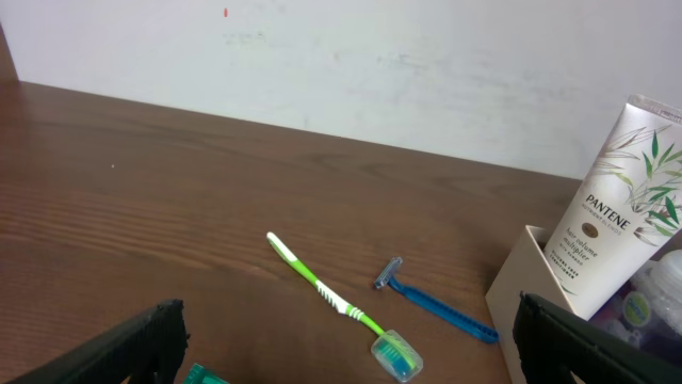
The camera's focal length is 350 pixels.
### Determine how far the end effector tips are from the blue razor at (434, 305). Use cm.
25.0 centimeters

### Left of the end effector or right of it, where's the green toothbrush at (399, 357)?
right

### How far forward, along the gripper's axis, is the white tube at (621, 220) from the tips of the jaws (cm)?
12.6 centimeters

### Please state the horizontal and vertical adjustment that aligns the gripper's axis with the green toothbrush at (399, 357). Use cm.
4.2 centimeters to the right, then 15.3 centimeters down

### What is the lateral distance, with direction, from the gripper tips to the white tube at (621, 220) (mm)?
185 millimeters to the right

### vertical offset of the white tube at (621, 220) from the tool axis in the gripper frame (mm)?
45 millimeters down

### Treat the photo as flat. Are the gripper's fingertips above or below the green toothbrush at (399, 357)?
above

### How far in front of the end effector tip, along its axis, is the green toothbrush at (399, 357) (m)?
0.107 meters

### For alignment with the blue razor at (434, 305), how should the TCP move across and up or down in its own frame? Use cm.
8.4 centimeters to the right, then 16.3 centimeters down

